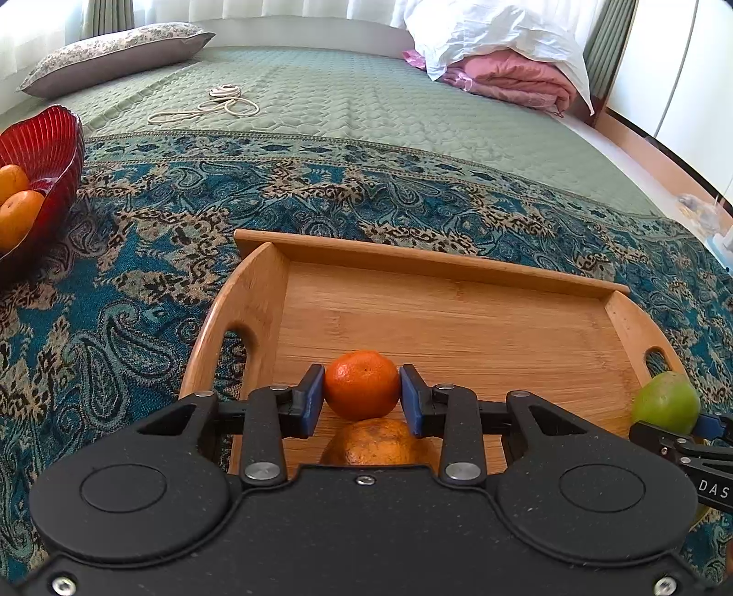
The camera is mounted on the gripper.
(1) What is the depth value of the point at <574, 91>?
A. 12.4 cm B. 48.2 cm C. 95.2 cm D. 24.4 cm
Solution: C
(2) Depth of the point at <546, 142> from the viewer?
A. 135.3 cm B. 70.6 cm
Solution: B
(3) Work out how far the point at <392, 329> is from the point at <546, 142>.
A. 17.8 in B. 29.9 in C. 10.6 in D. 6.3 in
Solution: B
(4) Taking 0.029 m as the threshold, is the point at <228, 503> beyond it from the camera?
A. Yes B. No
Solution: A
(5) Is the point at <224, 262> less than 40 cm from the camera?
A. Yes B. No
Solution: A
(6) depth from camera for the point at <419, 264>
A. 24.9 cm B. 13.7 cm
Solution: A
